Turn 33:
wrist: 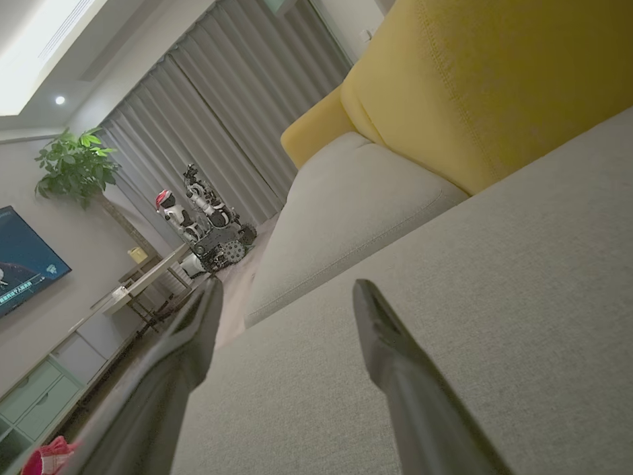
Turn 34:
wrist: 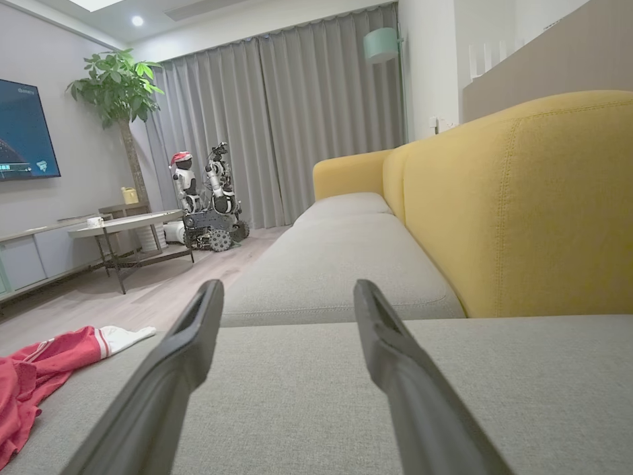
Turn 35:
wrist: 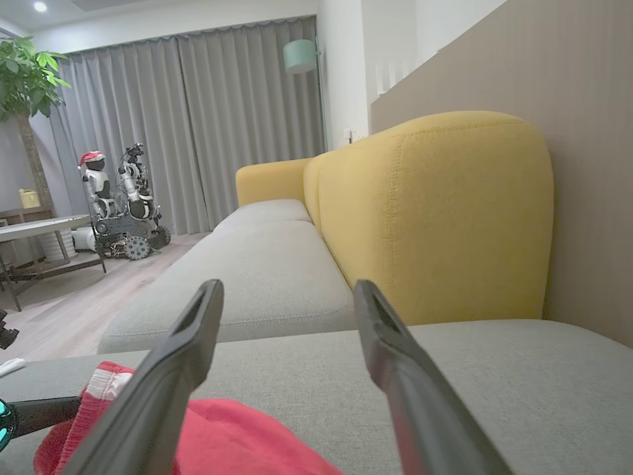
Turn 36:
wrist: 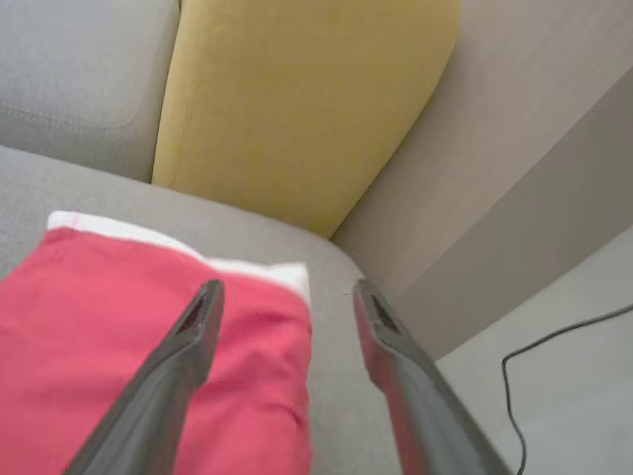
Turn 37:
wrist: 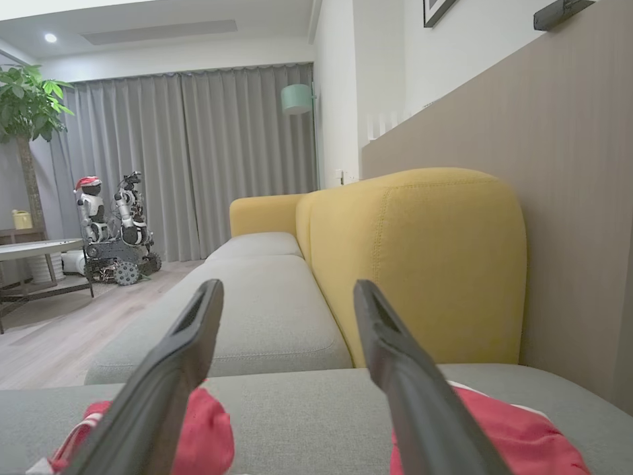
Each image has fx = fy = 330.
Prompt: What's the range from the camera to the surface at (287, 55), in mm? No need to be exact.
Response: 3691 millimetres

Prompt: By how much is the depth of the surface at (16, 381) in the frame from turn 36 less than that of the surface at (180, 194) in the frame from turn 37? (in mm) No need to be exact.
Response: 3577 millimetres

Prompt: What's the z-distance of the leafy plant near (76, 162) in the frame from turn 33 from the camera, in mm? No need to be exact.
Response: 3041 millimetres

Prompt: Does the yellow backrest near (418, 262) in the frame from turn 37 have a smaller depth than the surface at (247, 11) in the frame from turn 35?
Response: yes

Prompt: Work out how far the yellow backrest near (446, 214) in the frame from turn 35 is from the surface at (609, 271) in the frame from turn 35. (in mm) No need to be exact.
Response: 243 millimetres

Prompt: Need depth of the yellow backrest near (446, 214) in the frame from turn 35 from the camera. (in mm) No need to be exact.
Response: 568 millimetres

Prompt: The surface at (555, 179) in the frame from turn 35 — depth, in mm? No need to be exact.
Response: 610 millimetres

